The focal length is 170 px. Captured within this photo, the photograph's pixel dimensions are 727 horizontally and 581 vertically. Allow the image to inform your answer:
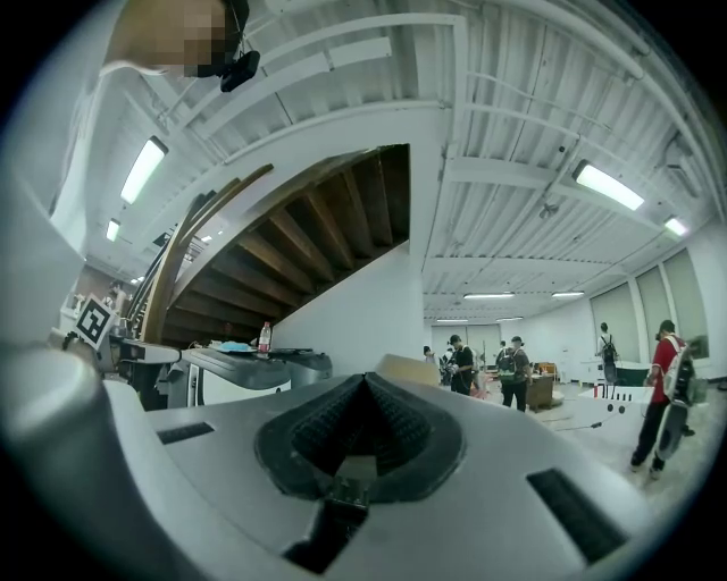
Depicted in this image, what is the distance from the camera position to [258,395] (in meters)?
0.644

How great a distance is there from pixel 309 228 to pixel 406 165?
3.064 feet

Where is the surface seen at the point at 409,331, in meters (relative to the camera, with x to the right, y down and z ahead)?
(0.507, 0.460, 1.847)

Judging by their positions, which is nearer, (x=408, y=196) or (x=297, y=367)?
(x=297, y=367)

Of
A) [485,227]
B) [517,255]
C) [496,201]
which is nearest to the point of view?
[496,201]

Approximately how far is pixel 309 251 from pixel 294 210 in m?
0.391

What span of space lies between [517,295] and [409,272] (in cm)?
344.4

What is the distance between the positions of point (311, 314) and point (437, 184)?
71.93 inches

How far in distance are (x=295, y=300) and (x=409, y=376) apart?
4.957 feet

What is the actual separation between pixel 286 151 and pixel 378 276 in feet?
4.985

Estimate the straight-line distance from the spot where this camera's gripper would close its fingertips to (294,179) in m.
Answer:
1.221

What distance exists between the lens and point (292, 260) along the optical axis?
1.518m

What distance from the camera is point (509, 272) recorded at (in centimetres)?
269.0

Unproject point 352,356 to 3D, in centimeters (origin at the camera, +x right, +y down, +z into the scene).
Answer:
(-12.2, 72.3, 179.8)

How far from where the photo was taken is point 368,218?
5.230 ft

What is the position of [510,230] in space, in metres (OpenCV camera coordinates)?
(1.872, -0.764, 1.737)

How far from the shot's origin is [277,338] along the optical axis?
1.967 meters

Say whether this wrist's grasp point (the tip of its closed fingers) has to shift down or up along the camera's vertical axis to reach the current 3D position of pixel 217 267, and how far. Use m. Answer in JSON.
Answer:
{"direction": "up", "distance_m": 0.218}

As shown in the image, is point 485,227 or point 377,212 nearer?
point 377,212

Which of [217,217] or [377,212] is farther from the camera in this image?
[377,212]

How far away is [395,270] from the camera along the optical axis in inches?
80.12

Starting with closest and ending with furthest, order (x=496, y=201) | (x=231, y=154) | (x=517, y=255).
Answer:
(x=231, y=154), (x=496, y=201), (x=517, y=255)

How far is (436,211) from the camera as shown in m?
1.401

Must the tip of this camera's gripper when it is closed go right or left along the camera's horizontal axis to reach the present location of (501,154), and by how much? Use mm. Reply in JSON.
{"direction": "right", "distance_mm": 1115}

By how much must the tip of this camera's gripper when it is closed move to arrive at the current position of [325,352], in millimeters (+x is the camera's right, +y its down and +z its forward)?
(-423, 639, 1732)

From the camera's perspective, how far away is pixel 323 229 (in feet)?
4.408

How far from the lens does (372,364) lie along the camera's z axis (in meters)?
1.761
